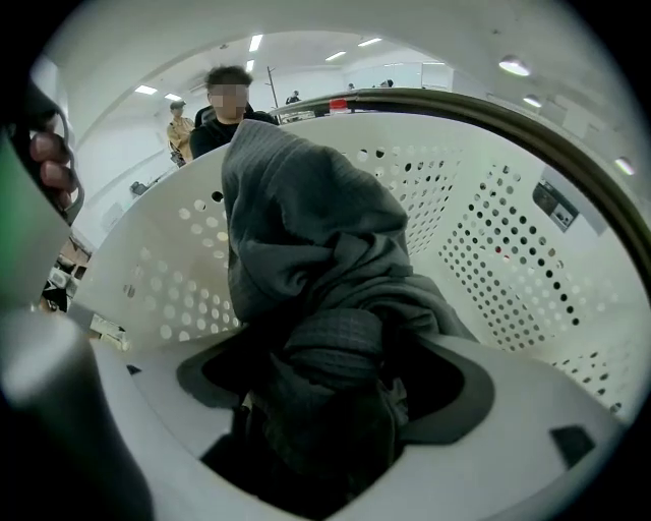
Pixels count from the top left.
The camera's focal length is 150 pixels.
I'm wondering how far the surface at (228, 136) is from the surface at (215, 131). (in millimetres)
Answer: 73 millimeters.
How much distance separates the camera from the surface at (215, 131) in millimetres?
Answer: 487 millimeters.
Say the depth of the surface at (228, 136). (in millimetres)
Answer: 522 millimeters.
